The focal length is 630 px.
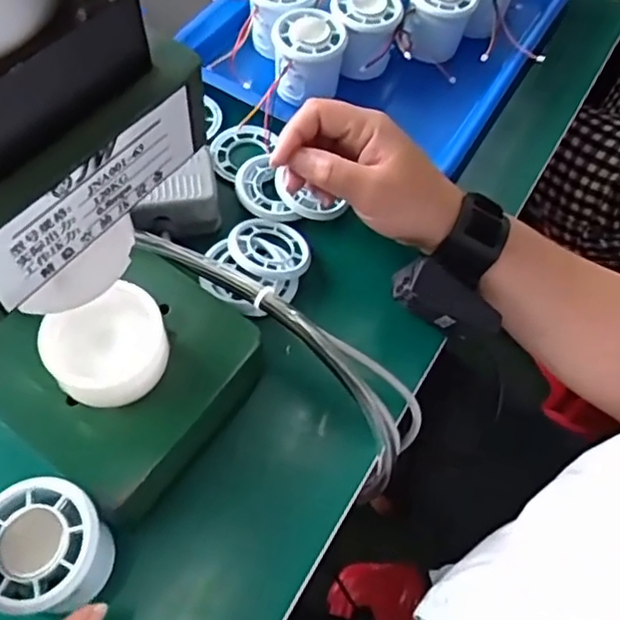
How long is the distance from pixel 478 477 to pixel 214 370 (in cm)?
34.5

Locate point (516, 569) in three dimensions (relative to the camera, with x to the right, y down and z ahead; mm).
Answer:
(113, 141, 356)

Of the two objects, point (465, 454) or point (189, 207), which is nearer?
point (189, 207)

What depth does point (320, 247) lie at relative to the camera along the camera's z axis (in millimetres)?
452

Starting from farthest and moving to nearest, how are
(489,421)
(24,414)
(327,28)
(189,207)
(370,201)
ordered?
(489,421) → (327,28) → (189,207) → (370,201) → (24,414)

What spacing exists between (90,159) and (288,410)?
274 millimetres

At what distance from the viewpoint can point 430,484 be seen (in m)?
0.611

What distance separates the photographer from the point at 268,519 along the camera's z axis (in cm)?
40.5

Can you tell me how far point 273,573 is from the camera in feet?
1.295

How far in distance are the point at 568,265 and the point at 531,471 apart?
9.71 inches

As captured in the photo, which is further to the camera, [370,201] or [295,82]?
[295,82]

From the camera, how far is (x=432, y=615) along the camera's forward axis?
369 millimetres

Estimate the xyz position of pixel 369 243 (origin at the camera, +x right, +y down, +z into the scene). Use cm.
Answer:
(4.2, -4.8, 45.0)

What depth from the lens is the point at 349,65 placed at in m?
0.519

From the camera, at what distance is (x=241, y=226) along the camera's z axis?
43.5 cm

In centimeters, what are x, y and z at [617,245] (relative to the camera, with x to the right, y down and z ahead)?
(41.1, -8.7, 84.2)

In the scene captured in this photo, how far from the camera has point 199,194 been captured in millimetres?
427

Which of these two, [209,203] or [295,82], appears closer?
[209,203]

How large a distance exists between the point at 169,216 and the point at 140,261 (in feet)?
0.183

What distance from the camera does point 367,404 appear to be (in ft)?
1.245

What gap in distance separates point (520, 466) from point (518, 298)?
0.247 m

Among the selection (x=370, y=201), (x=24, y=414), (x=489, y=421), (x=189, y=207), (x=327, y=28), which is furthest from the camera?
(x=489, y=421)

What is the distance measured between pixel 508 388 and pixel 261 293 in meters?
0.317
